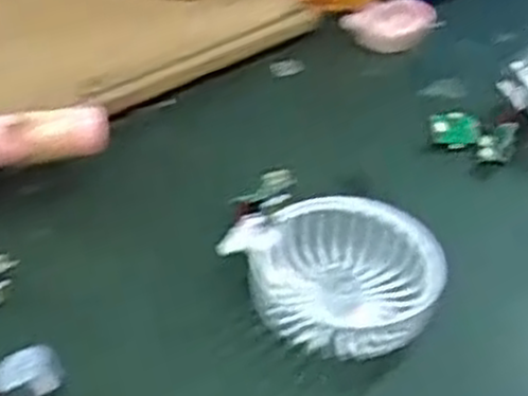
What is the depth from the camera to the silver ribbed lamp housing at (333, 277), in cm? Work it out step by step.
Opposite edges: (216, 251), (445, 252)
True size across the line of sight ≈ 11.8 cm
Size in pixels = √((445 - 216)² + (252 - 251)²) = 229 px
Focal length ≈ 850 px
Distance = focal length × true size / size in pixels = 850 × 11.8 / 229 = 43.8 cm
